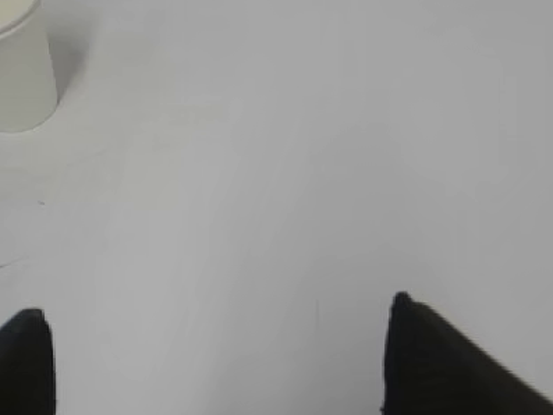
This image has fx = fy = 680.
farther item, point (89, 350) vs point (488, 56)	Point (488, 56)
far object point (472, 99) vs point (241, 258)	Point (472, 99)
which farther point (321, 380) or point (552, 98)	Point (552, 98)
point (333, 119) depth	18 inches
